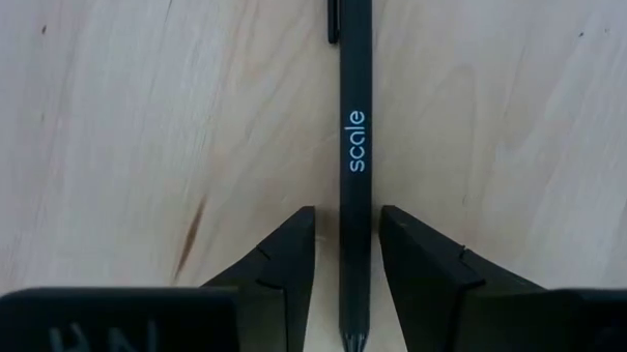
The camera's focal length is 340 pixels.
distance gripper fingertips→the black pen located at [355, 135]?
Roughly 3.2 centimetres

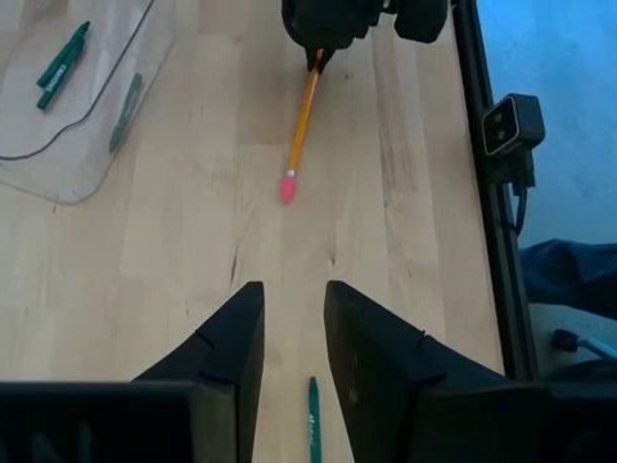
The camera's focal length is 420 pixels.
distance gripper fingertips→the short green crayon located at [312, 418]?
Roughly 25.5 centimetres

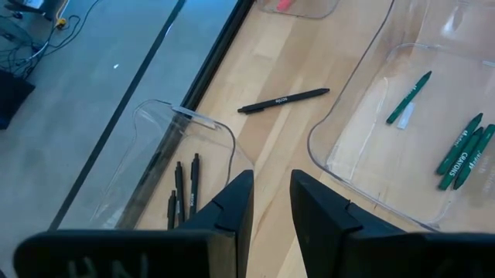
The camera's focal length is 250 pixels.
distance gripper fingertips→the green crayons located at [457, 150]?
Roughly 29.9 centimetres

